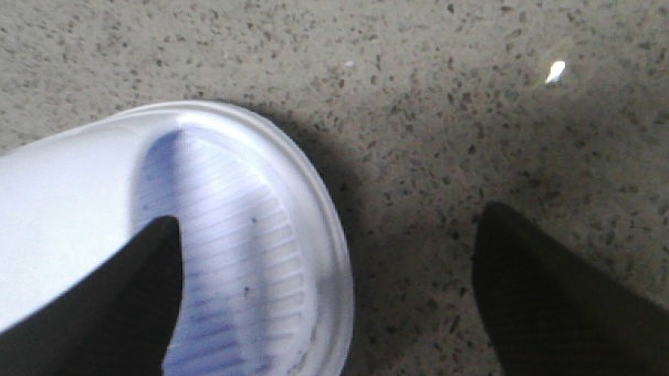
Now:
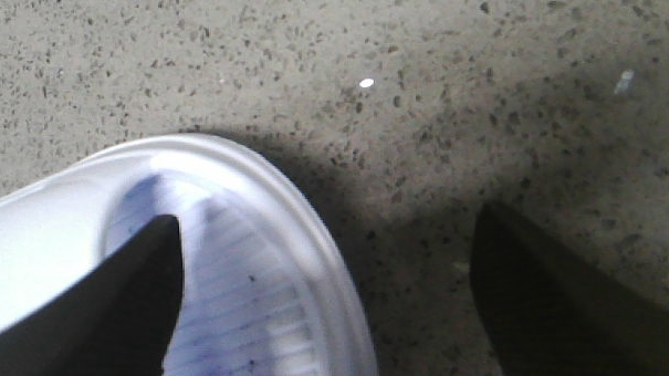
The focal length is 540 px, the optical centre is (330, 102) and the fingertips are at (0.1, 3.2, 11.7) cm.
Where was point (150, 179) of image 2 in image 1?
[173, 134]
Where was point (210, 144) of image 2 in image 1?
[222, 107]
